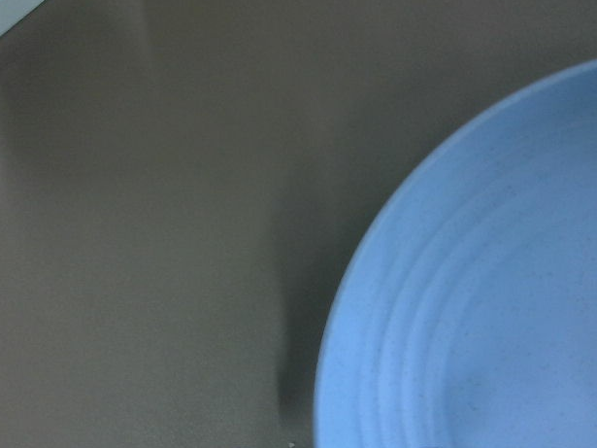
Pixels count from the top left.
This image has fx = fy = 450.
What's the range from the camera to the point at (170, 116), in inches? 6.8 inches
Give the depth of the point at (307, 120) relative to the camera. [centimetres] 16.8 centimetres
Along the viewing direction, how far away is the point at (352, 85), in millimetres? 167 millimetres
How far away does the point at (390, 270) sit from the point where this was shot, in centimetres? 15.0 centimetres
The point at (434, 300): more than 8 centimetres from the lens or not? yep
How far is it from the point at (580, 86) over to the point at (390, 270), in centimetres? 8.3 centimetres
